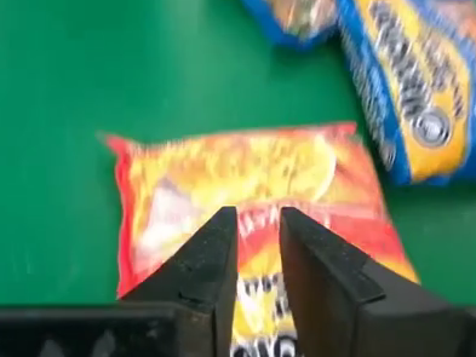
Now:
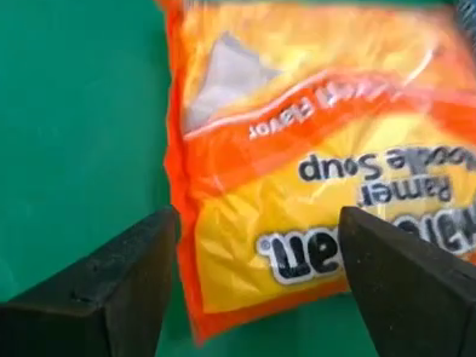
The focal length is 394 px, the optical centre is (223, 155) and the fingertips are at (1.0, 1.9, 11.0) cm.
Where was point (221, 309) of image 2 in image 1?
out of view
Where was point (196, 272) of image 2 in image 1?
out of view
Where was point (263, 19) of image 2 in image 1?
[194, 159]
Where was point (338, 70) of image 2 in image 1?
[255, 201]
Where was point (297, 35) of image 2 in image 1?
[222, 171]
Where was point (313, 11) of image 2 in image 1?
[235, 146]
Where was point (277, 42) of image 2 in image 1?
[206, 180]
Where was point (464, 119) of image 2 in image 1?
[359, 231]
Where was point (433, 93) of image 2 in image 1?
[333, 211]
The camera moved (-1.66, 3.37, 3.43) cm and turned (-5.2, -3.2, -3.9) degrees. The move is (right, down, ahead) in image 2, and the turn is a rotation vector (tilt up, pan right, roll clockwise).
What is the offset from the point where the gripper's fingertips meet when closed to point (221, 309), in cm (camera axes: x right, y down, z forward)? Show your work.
Match in image 1: out of view, so can't triangulate
Depth by eye ≈ 10.5 cm
Right of the camera = (x - centre x) · depth / focal length = (221 - 223) · 10.5 / 394 = -0.1 cm
Down from the camera = (y - centre y) · depth / focal length = (309 - 155) · 10.5 / 394 = 4.1 cm
Offset = (right, down, depth) - fingertips = (-0.1, 4.1, 10.5) - (1.0, 1.9, 11.0) = (-1.1, 2.2, -0.5) cm
Between the fingers? no
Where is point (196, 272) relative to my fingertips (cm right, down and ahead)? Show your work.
Match in image 1: out of view, so can't triangulate
Depth by eye ≈ 10.7 cm
Right of the camera = (x - centre x) · depth / focal length = (196 - 223) · 10.7 / 394 = -0.7 cm
Down from the camera = (y - centre y) · depth / focal length = (272 - 155) · 10.7 / 394 = 3.2 cm
Offset = (right, down, depth) - fingertips = (-0.7, 3.2, 10.7) - (1.0, 1.9, 11.0) = (-1.7, 1.3, -0.3) cm
Between the fingers? maybe
